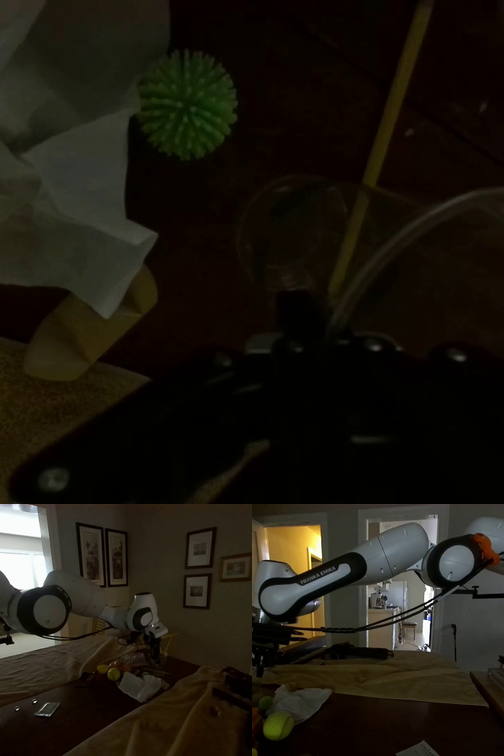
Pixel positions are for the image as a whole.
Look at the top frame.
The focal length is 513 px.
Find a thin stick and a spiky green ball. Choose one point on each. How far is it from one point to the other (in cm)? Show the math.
Thin stick: at (388, 133), depth: about 23.9 cm
Spiky green ball: at (188, 105), depth: about 18.4 cm
Offset in the image plane: about 9.1 cm
Depth offset = 23.9 - 18.4 = 5.5 cm
Distance = sqrt(offset in the image plane^2 + depth offset^2) = sqrt(9.1^2 + 5.5^2) = 10.6 cm
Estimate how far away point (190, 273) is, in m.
0.250
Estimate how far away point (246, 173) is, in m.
0.231
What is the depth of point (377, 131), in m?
0.238
